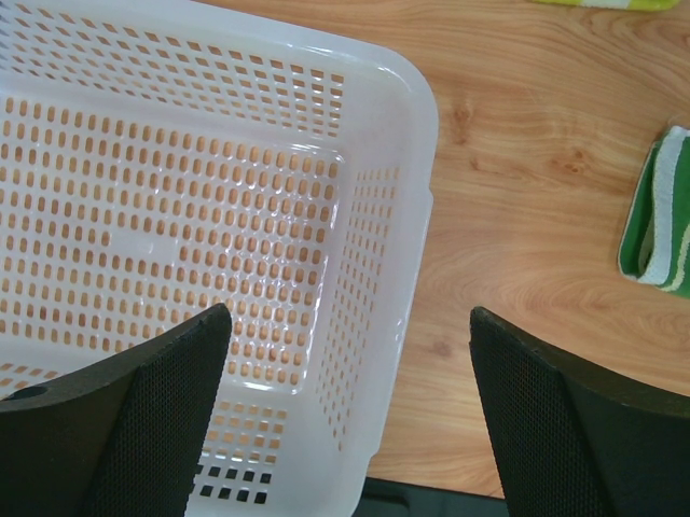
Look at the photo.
Input: need to line the fingers up with the green towel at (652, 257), which way, left or right?
A. right
B. left
Output: A.
Input: The green towel: still ahead of the fingertips after they advance 0.06m in the direction they face?
A. No
B. Yes
Output: B.
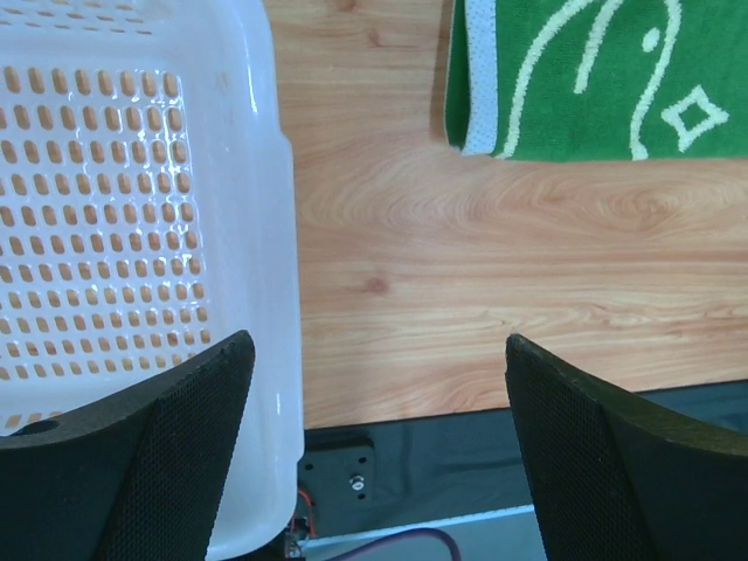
Input: need to line the fingers up with the green towel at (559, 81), which way, left or right?
A. right
B. left
Output: A.
Input: The green towel: still ahead of the fingertips after they advance 0.2m in the direction they face?
A. No
B. Yes
Output: A.
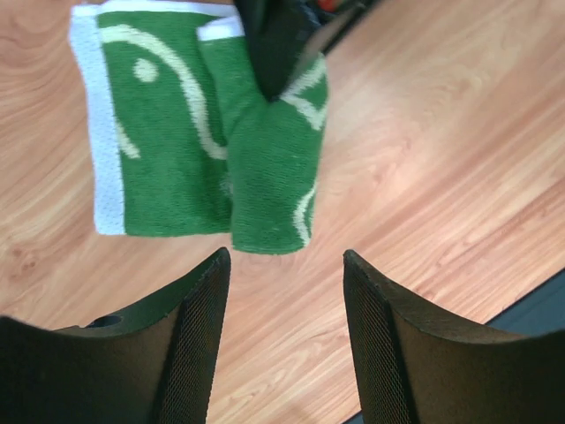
Input: need to line the fingers up with the green towel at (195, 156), which way, left or right?
A. left
B. right
Output: A.
Input: The green towel: still ahead of the fingertips after they advance 0.04m in the direction they face?
A. No
B. Yes
Output: B.
